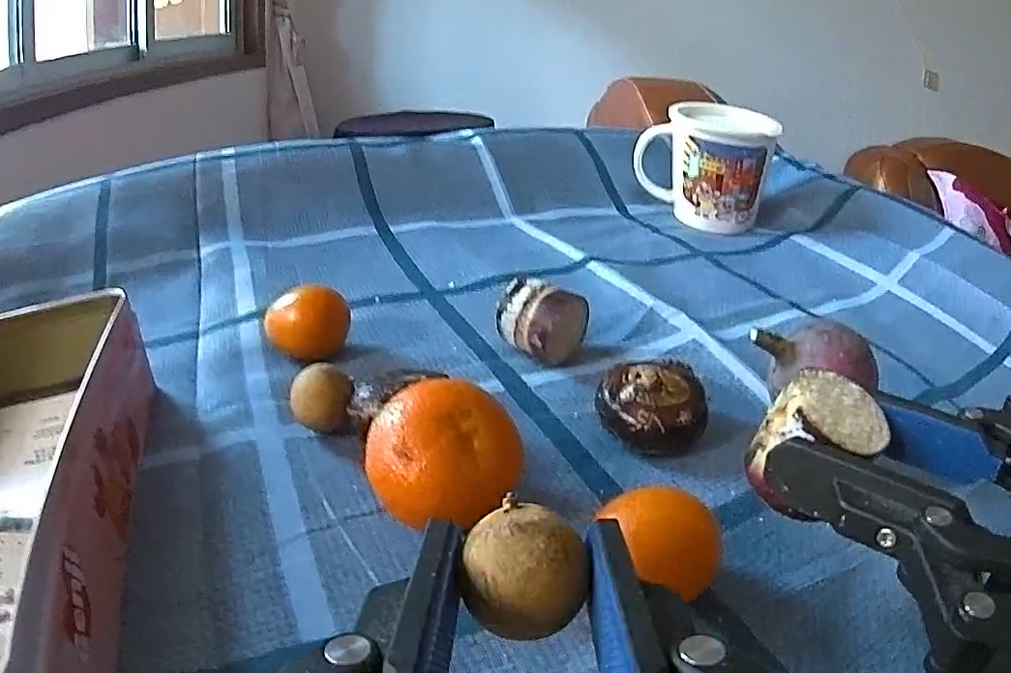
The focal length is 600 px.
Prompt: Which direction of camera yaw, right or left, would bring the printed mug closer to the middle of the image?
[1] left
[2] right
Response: [2]

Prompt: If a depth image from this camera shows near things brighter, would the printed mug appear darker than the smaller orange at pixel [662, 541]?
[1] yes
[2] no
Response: [1]

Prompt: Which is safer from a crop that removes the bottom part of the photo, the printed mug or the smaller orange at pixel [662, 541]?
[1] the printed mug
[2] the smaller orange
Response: [1]

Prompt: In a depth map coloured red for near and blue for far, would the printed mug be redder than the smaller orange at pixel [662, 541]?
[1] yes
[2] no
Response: [2]

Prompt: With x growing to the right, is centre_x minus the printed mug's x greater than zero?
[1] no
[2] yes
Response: [1]

